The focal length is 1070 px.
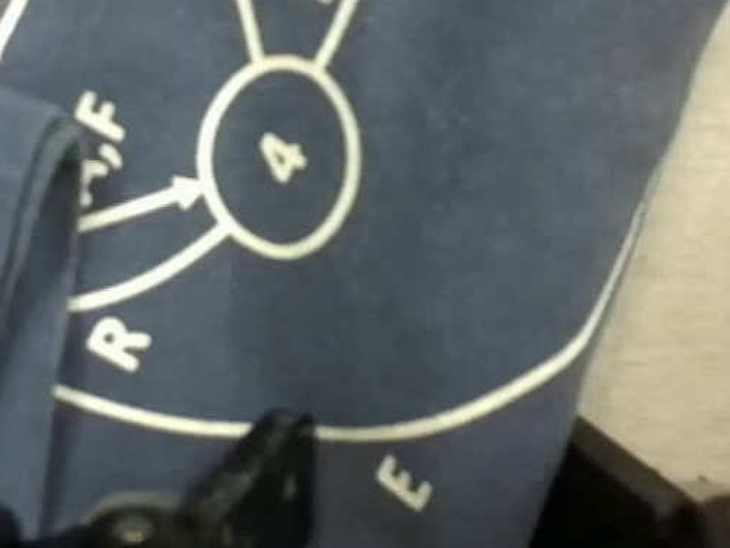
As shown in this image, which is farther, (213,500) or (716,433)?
(716,433)

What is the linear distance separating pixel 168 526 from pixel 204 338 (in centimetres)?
4.2

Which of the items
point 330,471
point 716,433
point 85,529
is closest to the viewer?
point 85,529

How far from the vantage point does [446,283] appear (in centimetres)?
15.7

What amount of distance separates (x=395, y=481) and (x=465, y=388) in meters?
0.02

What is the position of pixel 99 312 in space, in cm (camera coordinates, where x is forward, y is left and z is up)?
(15.7, 4.0, -0.6)

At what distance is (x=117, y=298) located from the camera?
158 millimetres

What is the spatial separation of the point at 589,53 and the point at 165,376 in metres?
0.08

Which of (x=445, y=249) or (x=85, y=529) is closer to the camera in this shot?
(x=85, y=529)

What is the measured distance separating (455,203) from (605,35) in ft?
0.10

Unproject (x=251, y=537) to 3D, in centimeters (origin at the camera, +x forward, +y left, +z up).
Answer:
(13.1, 1.4, -3.3)

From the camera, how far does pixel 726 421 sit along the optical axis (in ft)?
0.58

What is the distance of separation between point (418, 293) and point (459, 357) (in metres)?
0.01

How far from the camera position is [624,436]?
0.17 metres

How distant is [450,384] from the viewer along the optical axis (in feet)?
0.51

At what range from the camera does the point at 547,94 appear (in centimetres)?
16.1

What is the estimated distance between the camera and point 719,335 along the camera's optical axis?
178mm

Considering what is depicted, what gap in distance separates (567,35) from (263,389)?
0.07 meters

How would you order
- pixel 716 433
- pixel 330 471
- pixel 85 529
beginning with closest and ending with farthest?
pixel 85 529 < pixel 330 471 < pixel 716 433

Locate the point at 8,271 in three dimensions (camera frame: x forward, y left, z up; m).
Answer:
(0.148, 0.051, 0.000)

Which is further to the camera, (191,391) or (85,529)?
(191,391)

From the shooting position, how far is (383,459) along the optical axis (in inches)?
6.18

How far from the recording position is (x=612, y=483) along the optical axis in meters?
0.15
